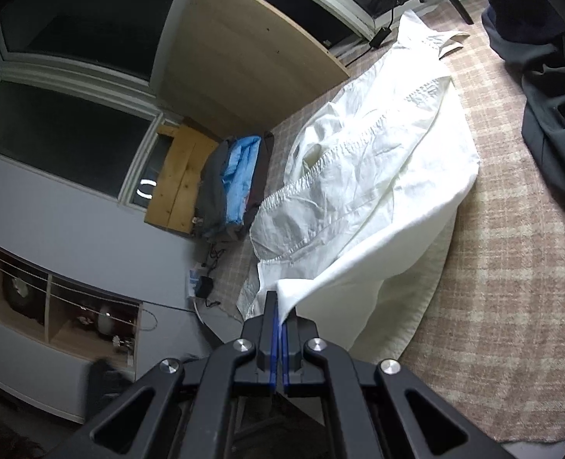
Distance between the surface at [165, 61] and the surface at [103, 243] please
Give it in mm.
~613 millimetres

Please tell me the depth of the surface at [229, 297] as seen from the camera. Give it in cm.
~55.0 centimetres

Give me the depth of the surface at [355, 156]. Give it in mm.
~301 millimetres

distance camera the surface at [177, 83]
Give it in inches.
~23.0 inches

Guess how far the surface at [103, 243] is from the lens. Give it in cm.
~64.2 centimetres

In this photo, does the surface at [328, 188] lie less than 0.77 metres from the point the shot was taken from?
yes

